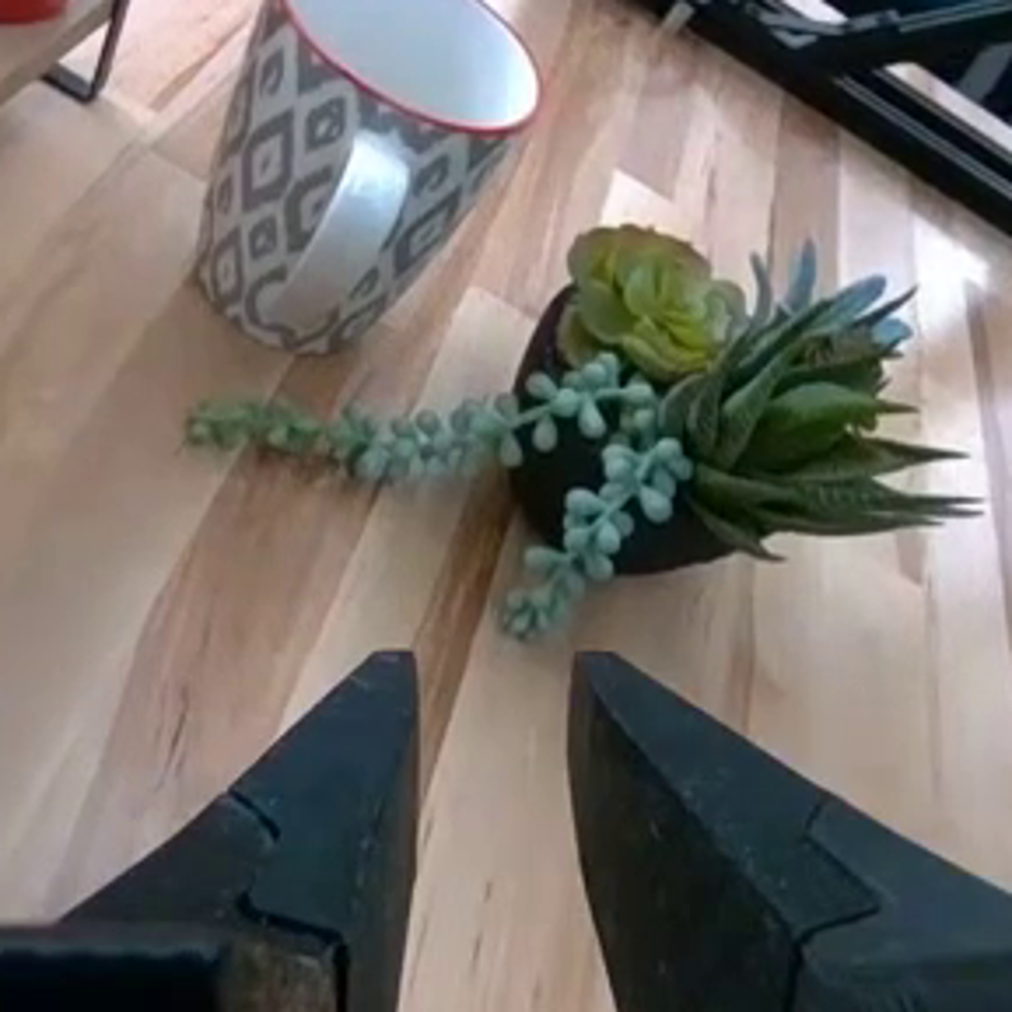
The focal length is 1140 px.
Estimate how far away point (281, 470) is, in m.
0.35
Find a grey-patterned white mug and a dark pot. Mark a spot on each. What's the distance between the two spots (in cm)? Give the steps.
Grey-patterned white mug: at (362, 145), depth ≈ 29.3 cm
Dark pot: at (663, 548), depth ≈ 33.9 cm
Difference across the image ≈ 13.8 cm
Depth difference = 33.9 − 29.3 = 4.6 cm
Straight-line distance = √(difference across the image² + depth difference²) = √(13.8² + 4.6²) = 14.5 cm
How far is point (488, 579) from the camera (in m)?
0.36
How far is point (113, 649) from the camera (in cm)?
28.7
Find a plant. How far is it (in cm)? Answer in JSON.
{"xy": [656, 316], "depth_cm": 34.6}
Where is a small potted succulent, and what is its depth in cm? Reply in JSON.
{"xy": [681, 425], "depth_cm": 32.2}
